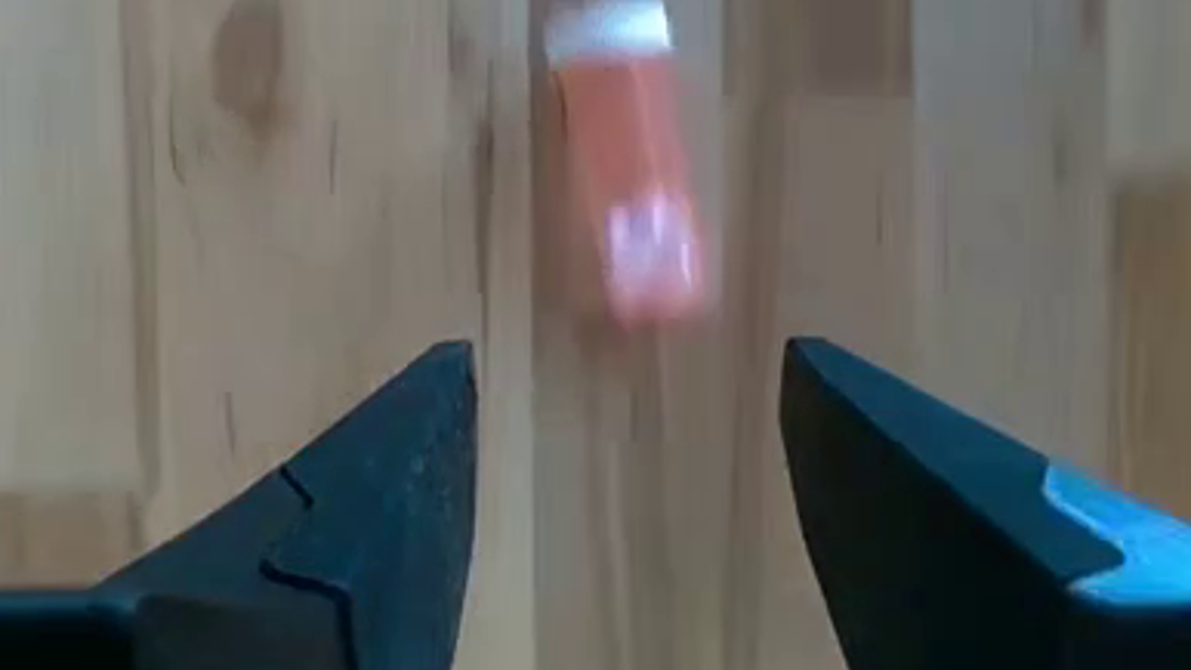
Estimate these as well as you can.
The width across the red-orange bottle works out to 1.0 inches.
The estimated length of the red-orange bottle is 2.9 inches.
